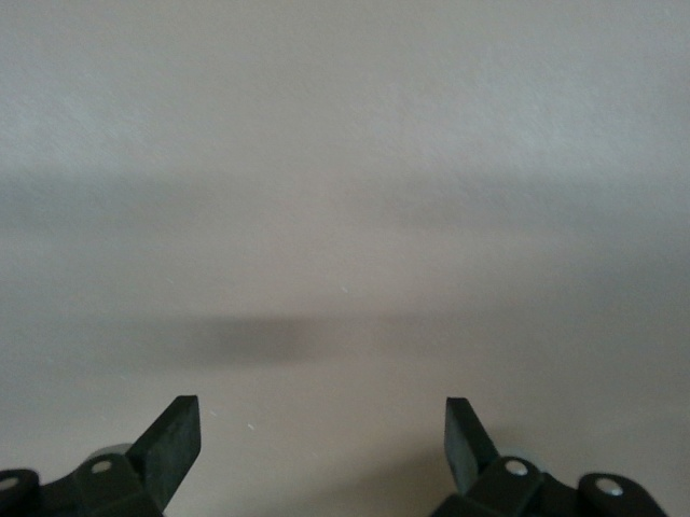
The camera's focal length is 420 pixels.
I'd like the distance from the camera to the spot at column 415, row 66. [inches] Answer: Approx. 9 in
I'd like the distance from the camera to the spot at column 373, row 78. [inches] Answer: Approx. 9 in
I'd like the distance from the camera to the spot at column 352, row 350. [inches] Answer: Approx. 10 in
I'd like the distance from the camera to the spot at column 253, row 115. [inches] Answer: Approx. 9 in
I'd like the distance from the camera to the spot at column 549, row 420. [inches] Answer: Approx. 11 in
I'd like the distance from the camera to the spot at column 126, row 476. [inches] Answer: Approx. 4 in
